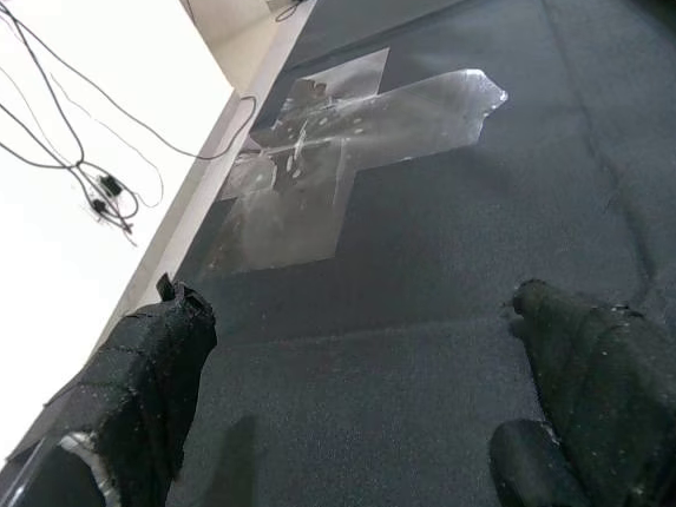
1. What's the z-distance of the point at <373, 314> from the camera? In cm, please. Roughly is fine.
18
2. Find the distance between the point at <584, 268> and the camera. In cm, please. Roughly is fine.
15
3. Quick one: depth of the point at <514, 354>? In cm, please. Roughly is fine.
14
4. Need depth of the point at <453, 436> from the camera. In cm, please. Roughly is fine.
12
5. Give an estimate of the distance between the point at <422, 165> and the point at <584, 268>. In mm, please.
107
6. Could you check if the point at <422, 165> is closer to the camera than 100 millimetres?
no
